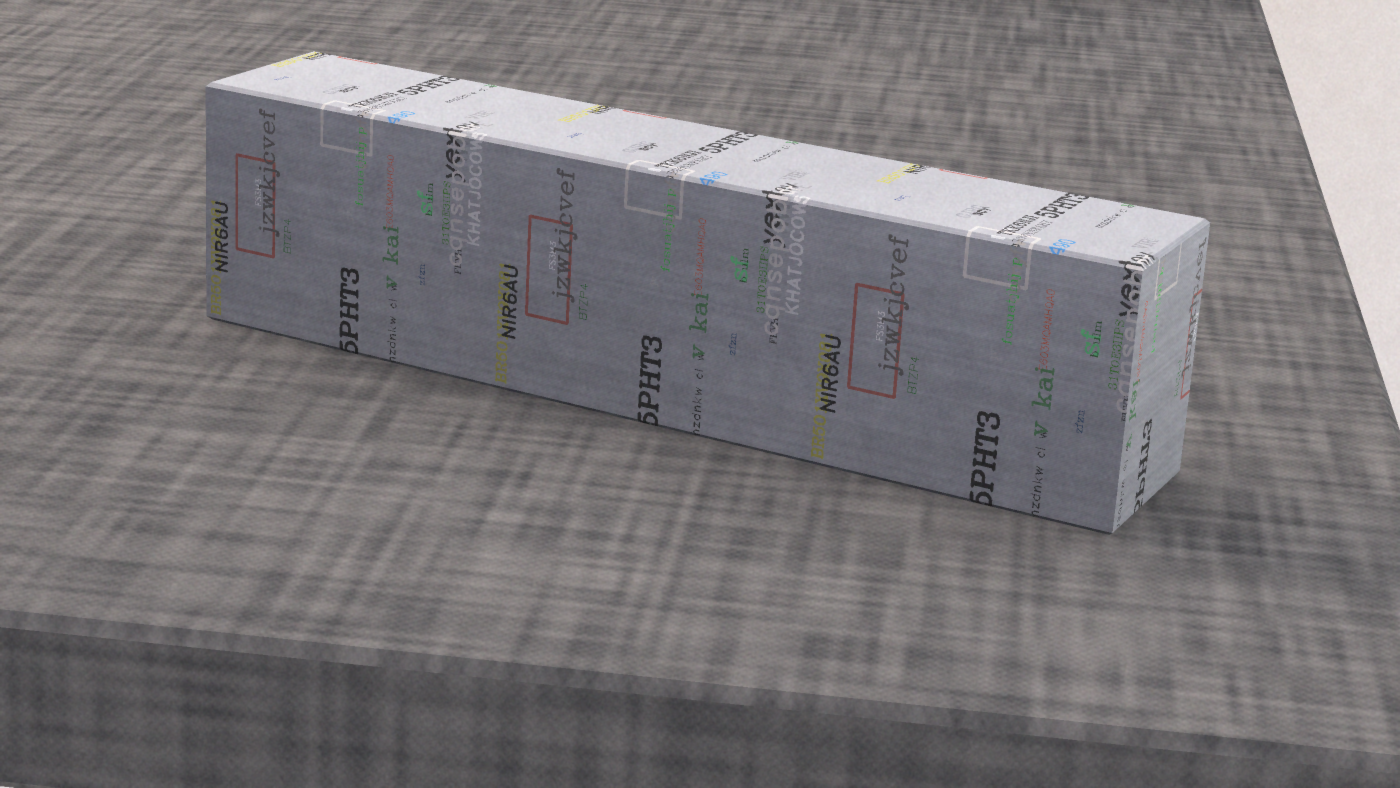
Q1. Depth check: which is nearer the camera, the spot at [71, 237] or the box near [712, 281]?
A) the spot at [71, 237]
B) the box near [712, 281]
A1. B

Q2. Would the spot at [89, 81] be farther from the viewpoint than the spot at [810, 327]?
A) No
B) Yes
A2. B

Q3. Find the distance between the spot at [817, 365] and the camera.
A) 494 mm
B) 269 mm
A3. A

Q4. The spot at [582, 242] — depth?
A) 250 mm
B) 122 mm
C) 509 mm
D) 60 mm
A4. C

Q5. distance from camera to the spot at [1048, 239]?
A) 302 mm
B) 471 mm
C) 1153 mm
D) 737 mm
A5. B

